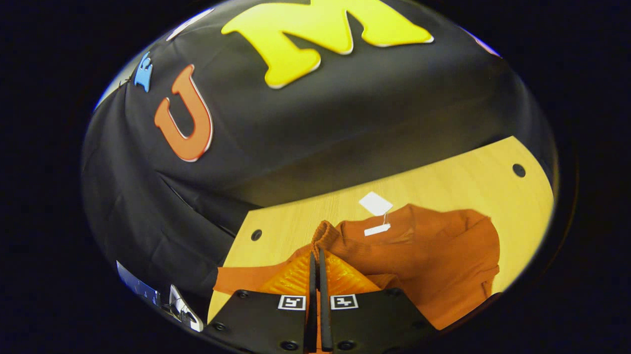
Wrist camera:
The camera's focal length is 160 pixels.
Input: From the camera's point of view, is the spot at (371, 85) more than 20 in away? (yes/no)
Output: No
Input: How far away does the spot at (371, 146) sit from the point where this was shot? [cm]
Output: 35.3 cm
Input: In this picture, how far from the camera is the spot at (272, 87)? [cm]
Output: 28.1 cm
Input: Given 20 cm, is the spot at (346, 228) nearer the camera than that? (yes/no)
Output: No
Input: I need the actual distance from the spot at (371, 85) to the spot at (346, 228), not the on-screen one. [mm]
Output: 352 mm
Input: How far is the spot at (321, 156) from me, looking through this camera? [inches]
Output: 15.5 in
